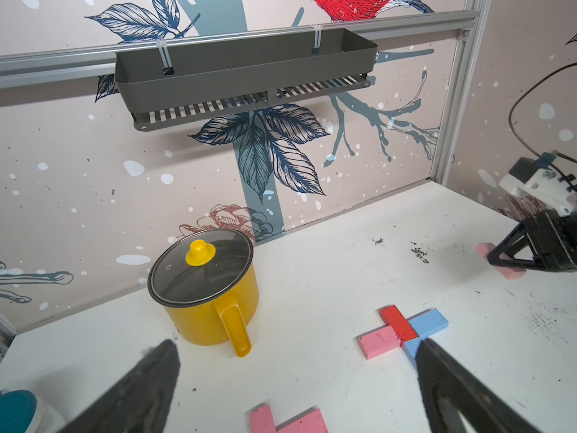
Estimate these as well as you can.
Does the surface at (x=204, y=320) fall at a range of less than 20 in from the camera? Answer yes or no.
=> yes
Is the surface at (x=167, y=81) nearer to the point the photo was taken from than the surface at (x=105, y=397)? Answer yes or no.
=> no
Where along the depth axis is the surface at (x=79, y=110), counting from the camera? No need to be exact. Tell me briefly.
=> Roughly 17 in.
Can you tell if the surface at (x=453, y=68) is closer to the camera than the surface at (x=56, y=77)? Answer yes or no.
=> no
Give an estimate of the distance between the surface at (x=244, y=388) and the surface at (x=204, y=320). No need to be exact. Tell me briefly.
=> About 4 in, straight-line.
